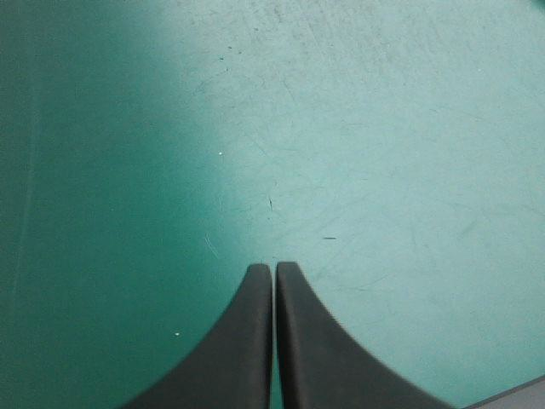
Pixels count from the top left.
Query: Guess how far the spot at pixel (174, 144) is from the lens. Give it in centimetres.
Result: 34.2 cm.
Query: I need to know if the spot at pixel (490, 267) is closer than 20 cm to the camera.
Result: No.
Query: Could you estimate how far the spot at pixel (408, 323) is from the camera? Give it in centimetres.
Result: 28.7 cm.
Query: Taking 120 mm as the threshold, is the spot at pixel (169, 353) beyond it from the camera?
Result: Yes.
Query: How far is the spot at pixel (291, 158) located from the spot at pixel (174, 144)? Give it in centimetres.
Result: 9.5 cm.
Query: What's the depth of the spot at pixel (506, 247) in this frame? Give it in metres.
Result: 0.300 m.
